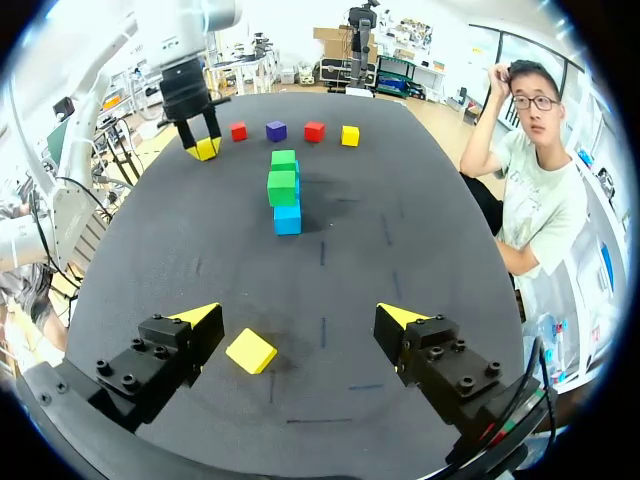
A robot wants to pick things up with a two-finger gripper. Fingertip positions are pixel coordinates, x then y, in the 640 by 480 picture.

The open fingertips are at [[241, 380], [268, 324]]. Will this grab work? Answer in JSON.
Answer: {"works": true}

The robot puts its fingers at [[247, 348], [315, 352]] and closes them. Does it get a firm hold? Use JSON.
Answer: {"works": false, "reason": "finger_hits_object"}

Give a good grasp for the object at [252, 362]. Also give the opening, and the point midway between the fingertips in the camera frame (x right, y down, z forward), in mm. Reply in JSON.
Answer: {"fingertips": [[234, 335], [279, 370]], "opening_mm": 54, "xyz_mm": [-47, 109, 166]}

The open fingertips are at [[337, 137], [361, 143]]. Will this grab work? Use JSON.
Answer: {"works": true}

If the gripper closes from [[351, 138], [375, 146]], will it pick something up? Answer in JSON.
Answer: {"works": false, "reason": "finger_hits_object"}

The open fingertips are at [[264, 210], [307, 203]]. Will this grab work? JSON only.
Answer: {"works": true}

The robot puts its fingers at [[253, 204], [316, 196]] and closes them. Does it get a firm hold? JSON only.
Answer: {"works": true}

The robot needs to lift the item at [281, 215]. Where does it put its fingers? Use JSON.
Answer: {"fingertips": [[262, 202], [308, 198]]}

